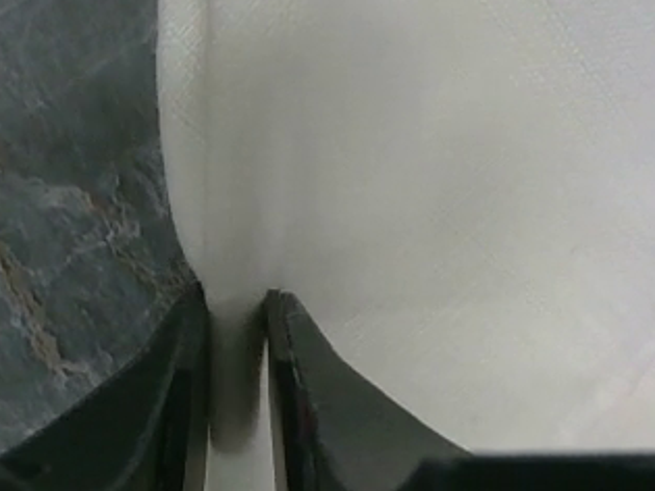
1. Checking: how far is the surface at (67, 365) from the surface at (487, 300)? No need to be exact. Tell me briefly.
Somewhere around 3 inches.
2. Taking 5 inches as the threshold, is the surface at (595, 417) beyond it from the camera?
yes
3. Quick sanity check: the surface at (454, 9) more than 2 inches out from the camera?
yes
4. Who's closer to the camera, the surface at (67, 365) or the surface at (545, 294)? Answer in a sentence.
The surface at (67, 365) sits closer.
5. The surface at (163, 219) is how far from the camera? No need to be exact. Tell me briefly.
Depth: 6 inches.
